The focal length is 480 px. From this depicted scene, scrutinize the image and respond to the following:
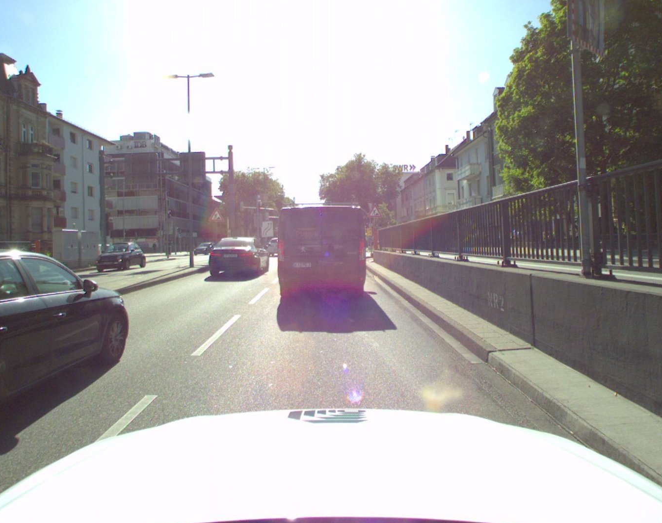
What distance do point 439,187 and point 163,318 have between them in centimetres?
6646

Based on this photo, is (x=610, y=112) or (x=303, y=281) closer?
(x=303, y=281)

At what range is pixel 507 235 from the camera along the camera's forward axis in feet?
23.2

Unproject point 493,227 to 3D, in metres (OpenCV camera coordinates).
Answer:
(2.61, -0.56, 7.70)

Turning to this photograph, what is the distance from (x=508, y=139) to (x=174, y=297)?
18.2 meters

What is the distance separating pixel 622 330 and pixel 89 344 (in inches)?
199

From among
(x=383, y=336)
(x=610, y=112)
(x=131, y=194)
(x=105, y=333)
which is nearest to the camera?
(x=105, y=333)

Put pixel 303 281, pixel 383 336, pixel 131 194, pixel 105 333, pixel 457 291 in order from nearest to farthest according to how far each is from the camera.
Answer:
1. pixel 105 333
2. pixel 383 336
3. pixel 457 291
4. pixel 303 281
5. pixel 131 194

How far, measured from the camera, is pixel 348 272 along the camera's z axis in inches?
418

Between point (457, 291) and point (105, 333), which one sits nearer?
point (105, 333)

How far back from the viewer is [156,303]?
10.5m

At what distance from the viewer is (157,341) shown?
6.91 meters

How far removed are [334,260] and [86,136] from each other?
176 ft

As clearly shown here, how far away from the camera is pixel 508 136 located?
22.7 m

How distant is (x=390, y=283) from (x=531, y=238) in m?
7.44

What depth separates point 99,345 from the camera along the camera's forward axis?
206 inches

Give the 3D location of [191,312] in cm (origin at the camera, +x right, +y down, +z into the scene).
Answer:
(-276, 97, 938)

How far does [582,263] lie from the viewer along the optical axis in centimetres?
486

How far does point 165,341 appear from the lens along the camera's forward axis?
6.93 metres

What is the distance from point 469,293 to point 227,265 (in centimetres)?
1056

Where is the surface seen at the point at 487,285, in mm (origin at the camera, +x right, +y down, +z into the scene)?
(2297, 338, 7093)

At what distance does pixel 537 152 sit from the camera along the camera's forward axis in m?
22.5
